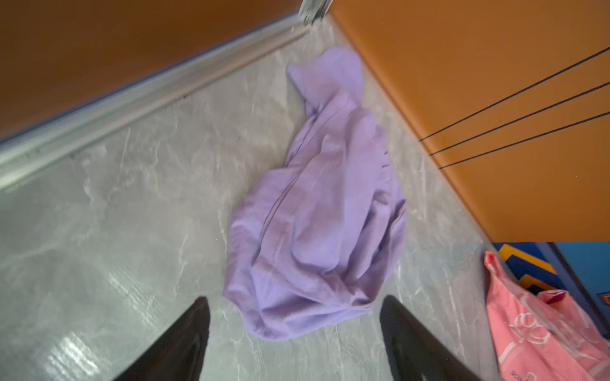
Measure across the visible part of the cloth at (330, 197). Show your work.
True span ≈ 30.2 cm
Endpoints: (276, 340), (365, 108)
Span in pixels = sqrt((365 - 276)^2 + (340 - 108)^2) = 248 px
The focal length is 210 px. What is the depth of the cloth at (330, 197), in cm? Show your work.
Depth = focal length * true span / span in pixels = 210 * 30.2 / 248 = 25.6 cm
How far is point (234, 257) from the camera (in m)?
0.237
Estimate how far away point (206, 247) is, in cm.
25.4
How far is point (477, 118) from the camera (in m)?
0.373
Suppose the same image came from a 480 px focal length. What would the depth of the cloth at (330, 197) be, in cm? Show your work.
Depth = focal length * true span / span in pixels = 480 * 30.2 / 248 = 58.5 cm
